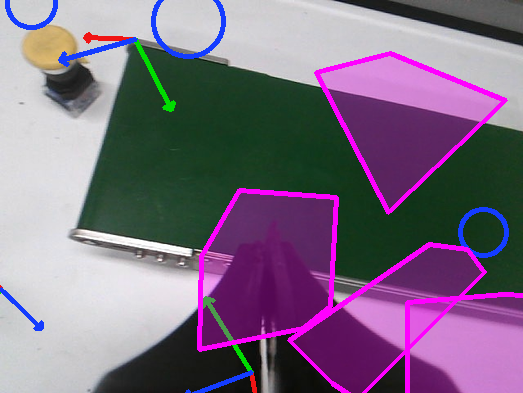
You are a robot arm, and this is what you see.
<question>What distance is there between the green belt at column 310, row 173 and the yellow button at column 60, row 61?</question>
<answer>Approximately 8.0 inches</answer>
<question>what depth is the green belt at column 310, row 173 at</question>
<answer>Approximately 11.9 inches</answer>
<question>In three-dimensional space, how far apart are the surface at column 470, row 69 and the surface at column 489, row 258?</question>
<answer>Approximately 9.6 inches</answer>
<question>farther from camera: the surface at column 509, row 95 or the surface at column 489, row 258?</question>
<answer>The surface at column 509, row 95</answer>
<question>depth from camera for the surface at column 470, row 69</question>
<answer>Approximately 17.8 inches</answer>
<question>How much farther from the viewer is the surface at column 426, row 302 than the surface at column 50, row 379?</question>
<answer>Approximately 2.6 inches</answer>
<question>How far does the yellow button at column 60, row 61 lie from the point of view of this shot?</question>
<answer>Approximately 11.7 inches</answer>
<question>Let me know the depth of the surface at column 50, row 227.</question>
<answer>Approximately 12.7 inches</answer>
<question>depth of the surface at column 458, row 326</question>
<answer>Approximately 13.8 inches</answer>
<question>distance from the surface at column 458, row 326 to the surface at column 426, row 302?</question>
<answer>Approximately 1.3 inches</answer>
